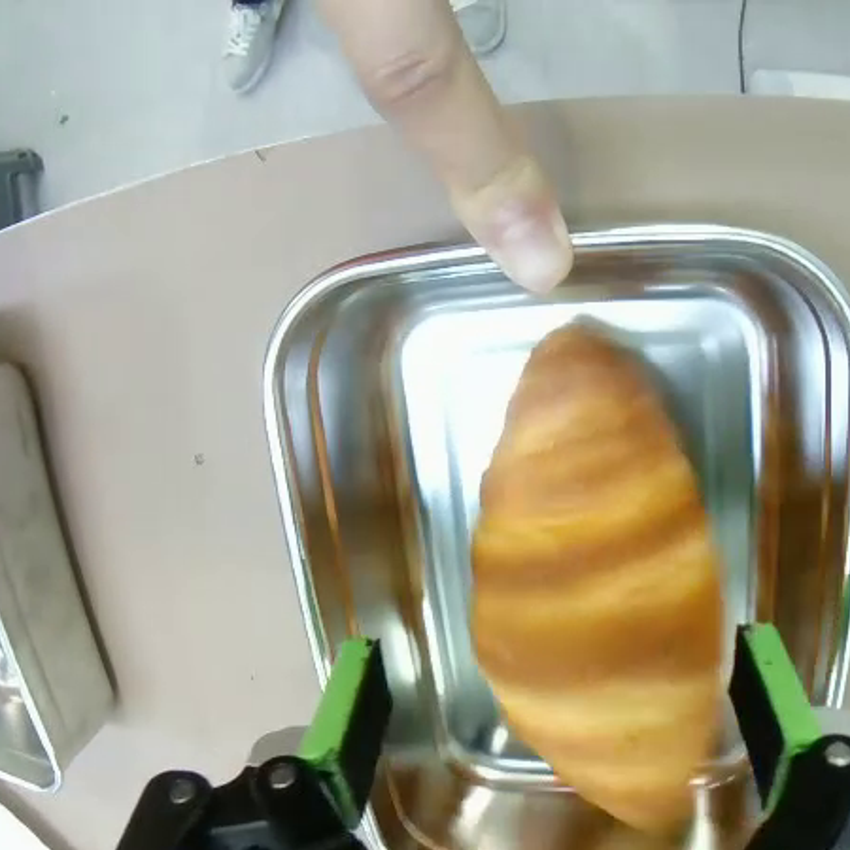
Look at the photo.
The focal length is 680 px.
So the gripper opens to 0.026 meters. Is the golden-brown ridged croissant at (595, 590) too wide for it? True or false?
true

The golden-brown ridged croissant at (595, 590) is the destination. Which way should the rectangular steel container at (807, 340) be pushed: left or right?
left

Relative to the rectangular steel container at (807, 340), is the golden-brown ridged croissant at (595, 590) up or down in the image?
down

